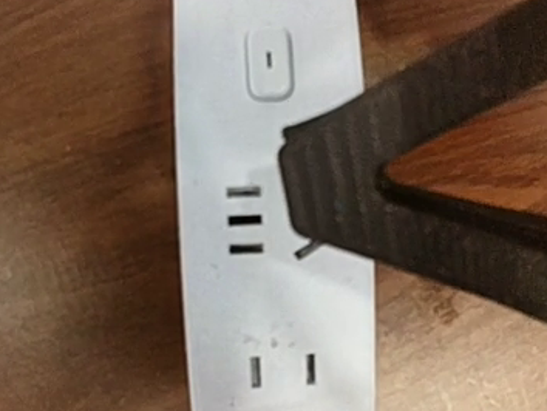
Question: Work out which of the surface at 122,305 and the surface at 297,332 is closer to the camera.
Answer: the surface at 297,332

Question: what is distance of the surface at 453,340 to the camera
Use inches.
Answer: 5.8 inches

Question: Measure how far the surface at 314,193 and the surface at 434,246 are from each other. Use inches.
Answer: 0.7 inches

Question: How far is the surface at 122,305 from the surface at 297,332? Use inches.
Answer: 2.1 inches

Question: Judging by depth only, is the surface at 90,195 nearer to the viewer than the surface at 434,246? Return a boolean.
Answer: false

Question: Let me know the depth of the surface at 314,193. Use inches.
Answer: 3.0 inches

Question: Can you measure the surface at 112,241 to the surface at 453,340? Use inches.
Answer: 4.1 inches

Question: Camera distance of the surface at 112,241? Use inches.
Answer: 5.5 inches

